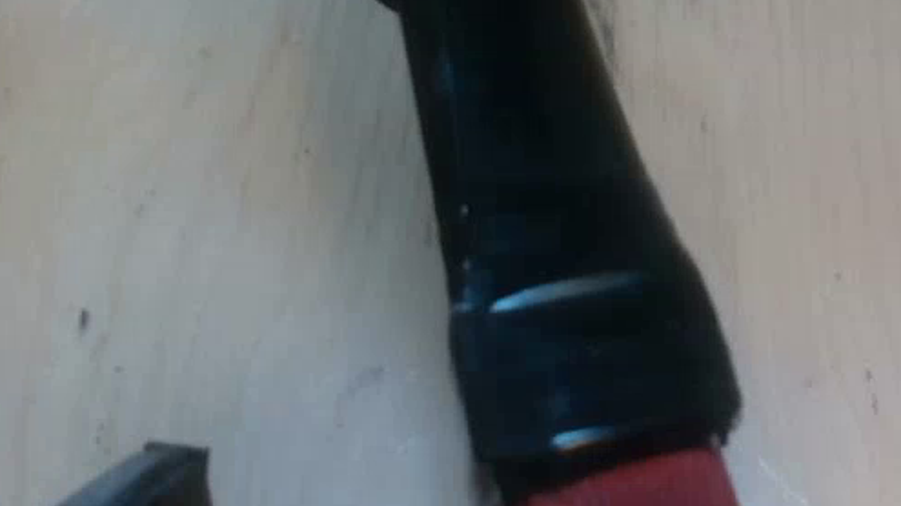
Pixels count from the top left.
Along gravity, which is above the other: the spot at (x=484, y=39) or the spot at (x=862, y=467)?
The spot at (x=484, y=39)

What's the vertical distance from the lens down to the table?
8.4 in

